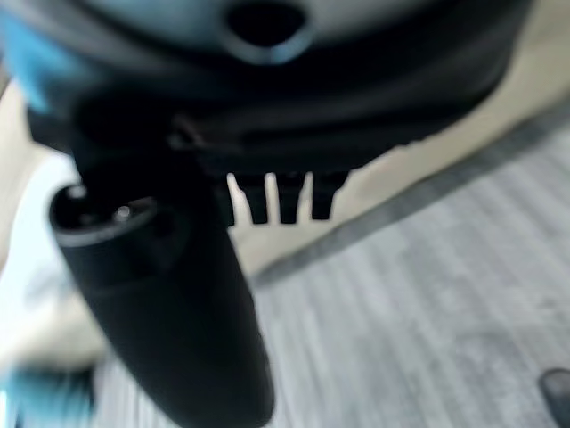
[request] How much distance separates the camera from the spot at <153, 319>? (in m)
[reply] 0.061 metres from the camera.
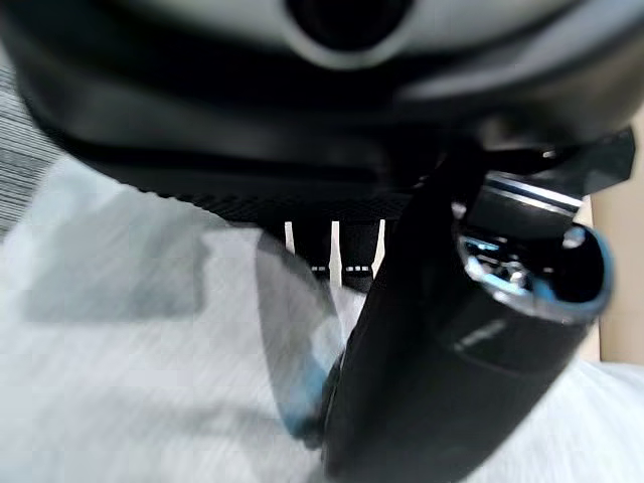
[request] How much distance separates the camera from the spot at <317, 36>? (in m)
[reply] 0.043 metres from the camera.
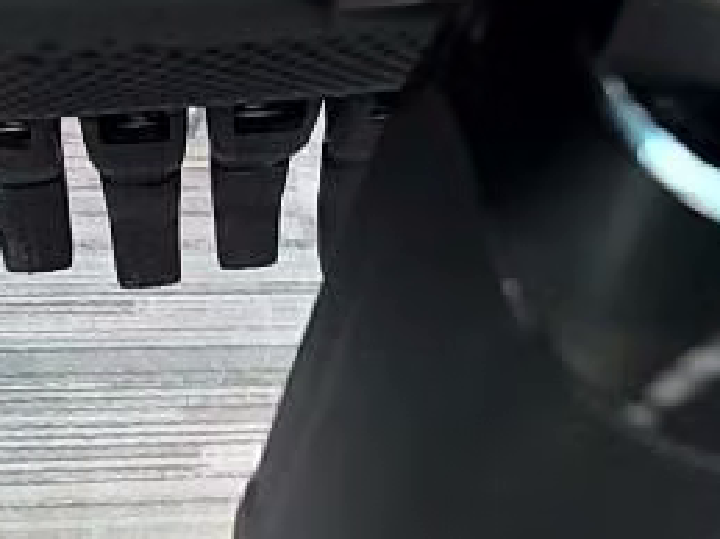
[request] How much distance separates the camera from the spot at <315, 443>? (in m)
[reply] 0.078 metres from the camera.
